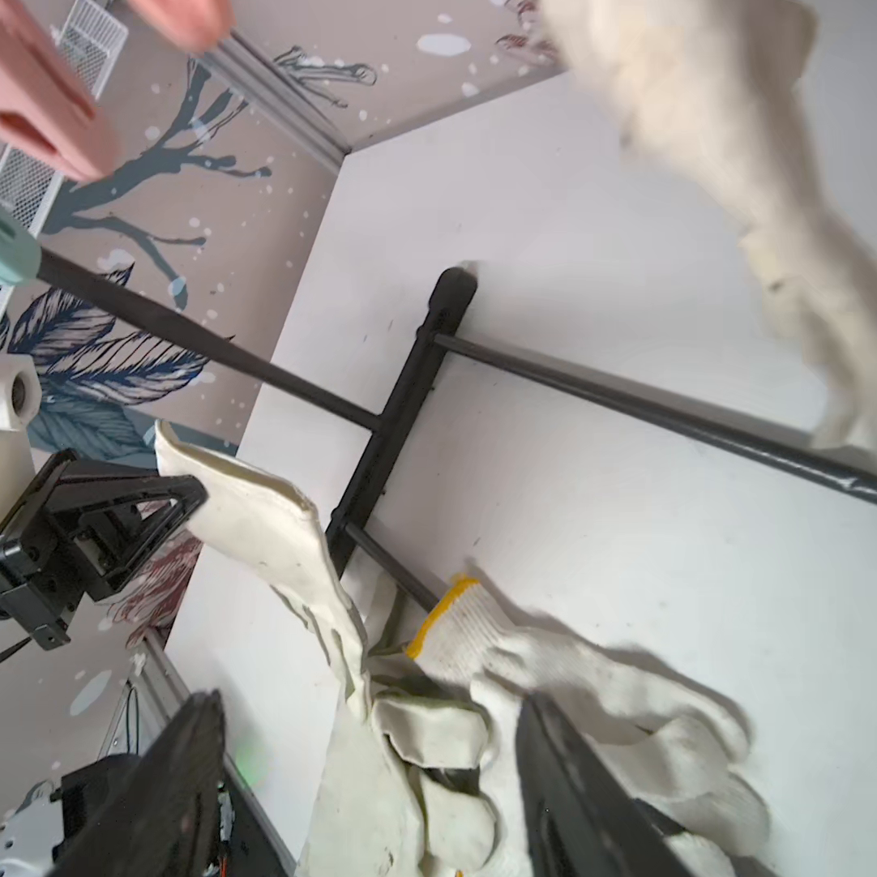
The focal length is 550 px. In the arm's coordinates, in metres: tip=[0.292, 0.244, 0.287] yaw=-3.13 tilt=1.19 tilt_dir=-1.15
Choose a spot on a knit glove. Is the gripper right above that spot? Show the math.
Knit glove: at (254, 521)
Going straight down, the gripper lands at: (771, 753)
Error right in the image: about -0.178 m
Error up in the image: about 0.103 m
Image right, in the arm's axes = (cos(yaw), sin(yaw)) = (cos(-3.13), sin(-3.13)) = (-1.000, -0.012)
Image up, in the arm's axes = (-sin(yaw), cos(yaw)) = (0.012, -1.000)
Move = error right * image right + error up * image up = -0.178 * (-1.000, -0.012) + 0.103 * (0.012, -1.000) = (0.179, -0.101) m
New position = tip + move = (0.292, 0.244) + (0.179, -0.101) = (0.471, 0.143) m
Length of the move = sqrt(0.179^2 + (-0.101)^2) = 0.206 m
Lined up (within 0.02 m)? 0.206 >= 0.02, so no
